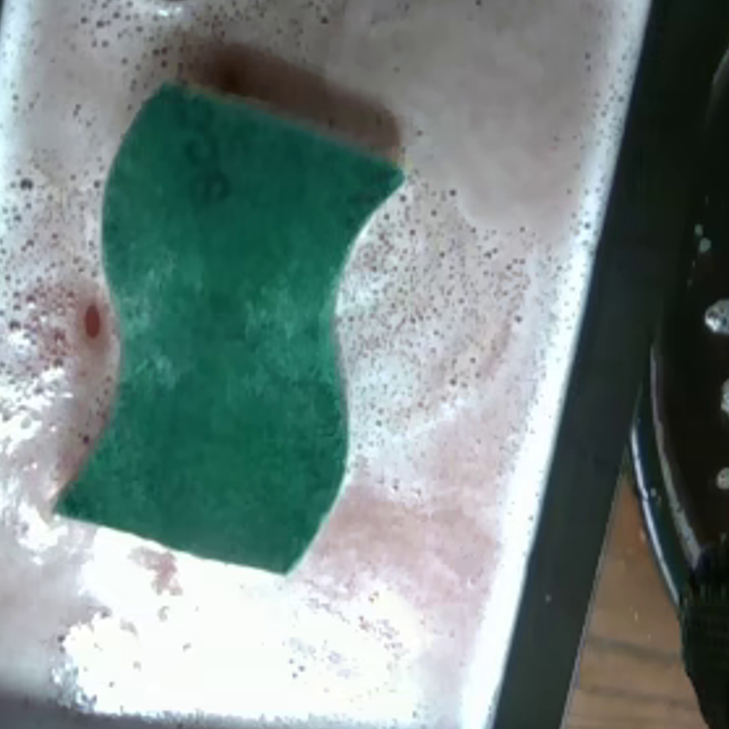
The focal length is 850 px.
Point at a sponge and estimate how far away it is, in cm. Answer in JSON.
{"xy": [244, 199], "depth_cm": 21.0}
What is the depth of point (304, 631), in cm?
25.0
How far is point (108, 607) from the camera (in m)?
0.24
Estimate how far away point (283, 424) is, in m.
0.22
